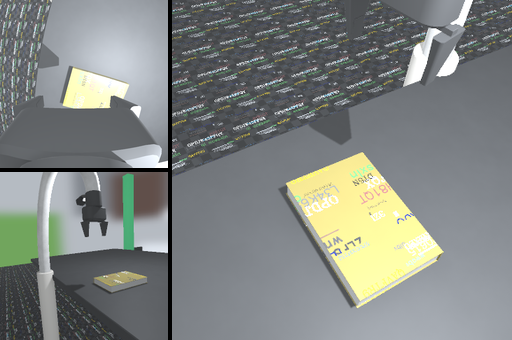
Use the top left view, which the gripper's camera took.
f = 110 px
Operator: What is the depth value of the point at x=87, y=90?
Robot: roughly 34.3 cm
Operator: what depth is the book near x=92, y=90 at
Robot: roughly 34.3 cm
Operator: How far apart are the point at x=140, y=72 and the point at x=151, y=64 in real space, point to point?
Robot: roughly 5.6 cm
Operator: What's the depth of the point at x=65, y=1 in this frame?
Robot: roughly 27.4 cm
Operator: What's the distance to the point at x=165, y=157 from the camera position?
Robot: roughly 57.6 cm
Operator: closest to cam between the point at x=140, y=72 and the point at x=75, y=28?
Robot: the point at x=75, y=28
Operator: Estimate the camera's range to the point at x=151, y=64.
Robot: roughly 34.9 cm
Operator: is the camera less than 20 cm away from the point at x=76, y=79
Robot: no
